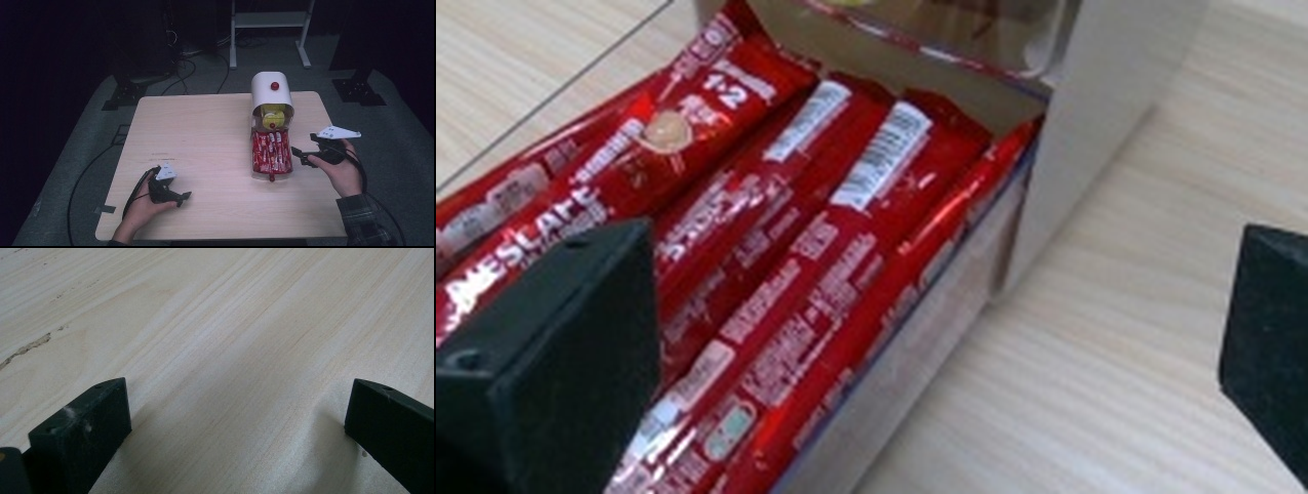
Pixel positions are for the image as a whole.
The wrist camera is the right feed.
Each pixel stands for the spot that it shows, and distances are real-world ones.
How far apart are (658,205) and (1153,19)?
5.84 inches

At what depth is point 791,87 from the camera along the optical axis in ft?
0.69

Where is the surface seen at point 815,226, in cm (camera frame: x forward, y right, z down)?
(17.9, -1.4, -0.5)

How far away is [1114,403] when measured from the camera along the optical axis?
9.13 inches

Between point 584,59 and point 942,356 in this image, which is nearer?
point 942,356

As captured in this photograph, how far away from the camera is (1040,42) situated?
15.7 centimetres

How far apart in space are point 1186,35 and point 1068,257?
99mm

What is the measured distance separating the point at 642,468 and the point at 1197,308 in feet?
0.62

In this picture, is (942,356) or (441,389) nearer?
(441,389)

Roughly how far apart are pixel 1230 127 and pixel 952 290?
19.3 cm

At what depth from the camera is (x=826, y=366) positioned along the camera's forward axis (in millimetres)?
157

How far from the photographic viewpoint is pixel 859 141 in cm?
19.2

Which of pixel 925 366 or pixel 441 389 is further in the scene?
pixel 925 366

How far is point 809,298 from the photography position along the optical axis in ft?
0.56

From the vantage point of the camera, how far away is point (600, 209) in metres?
0.18

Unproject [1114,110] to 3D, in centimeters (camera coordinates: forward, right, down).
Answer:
(23.4, 7.8, -4.4)

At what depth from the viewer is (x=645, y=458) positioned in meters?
0.15
